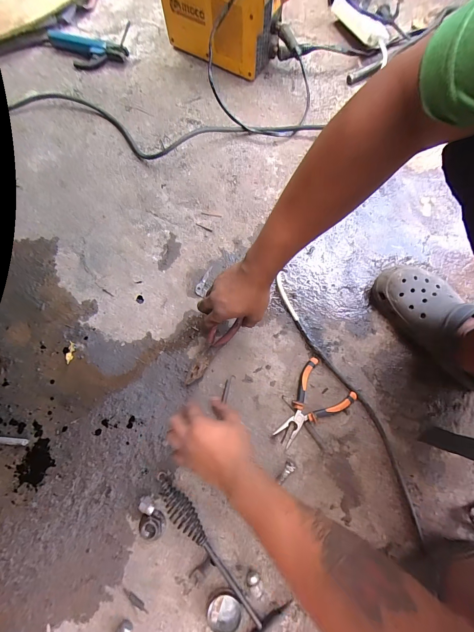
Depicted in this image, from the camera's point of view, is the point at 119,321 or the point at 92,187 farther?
the point at 92,187

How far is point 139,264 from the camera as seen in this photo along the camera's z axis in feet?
1.880

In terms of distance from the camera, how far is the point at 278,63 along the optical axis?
678 mm

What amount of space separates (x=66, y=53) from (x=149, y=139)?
0.345 metres

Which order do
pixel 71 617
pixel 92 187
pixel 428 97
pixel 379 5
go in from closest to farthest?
pixel 428 97
pixel 71 617
pixel 92 187
pixel 379 5

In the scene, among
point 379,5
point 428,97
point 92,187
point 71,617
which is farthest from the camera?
point 379,5

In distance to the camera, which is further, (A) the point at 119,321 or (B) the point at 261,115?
(B) the point at 261,115

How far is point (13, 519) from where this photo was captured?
461mm

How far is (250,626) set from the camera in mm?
417

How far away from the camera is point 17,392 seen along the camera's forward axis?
0.514 m

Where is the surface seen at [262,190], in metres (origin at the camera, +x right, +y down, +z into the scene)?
(0.054, -0.264, 0.612)

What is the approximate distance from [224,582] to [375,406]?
1.164 feet

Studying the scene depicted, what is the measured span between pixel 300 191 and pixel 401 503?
49.3 centimetres

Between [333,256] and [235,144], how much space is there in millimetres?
336

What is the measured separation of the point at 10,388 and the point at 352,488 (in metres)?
0.605

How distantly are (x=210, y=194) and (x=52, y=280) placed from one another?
35.9 cm

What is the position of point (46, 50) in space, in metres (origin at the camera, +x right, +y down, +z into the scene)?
(-0.476, -0.664, 0.727)

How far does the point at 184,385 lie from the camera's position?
1.672 feet

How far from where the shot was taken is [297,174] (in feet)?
0.991

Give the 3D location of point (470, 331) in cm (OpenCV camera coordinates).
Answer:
(37.5, 2.5, 46.7)

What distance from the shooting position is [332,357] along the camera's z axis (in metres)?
0.518

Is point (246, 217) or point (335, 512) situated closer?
point (335, 512)

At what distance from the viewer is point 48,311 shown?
0.550 meters
